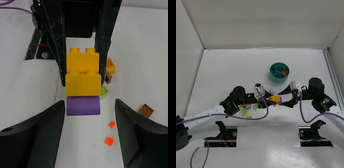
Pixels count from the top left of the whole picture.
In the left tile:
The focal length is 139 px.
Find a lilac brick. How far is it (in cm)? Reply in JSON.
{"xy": [83, 105], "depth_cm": 13.0}
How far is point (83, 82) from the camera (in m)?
0.125
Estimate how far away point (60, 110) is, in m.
0.128
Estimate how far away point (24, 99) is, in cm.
39.2
